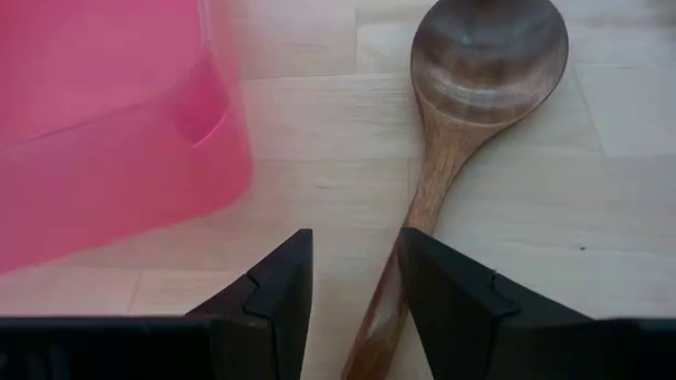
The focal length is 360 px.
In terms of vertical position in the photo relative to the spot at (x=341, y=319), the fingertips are further up.
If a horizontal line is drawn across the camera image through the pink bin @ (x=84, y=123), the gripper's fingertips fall below it.
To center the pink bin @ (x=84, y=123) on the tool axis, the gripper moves 123 millimeters to the left and 21 millimeters up.
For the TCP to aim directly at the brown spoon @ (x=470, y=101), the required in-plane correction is 44 millimeters to the right and 37 millimeters up.
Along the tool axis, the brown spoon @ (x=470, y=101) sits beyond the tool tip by 37 millimeters.
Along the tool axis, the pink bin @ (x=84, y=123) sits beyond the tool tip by 73 millimeters.
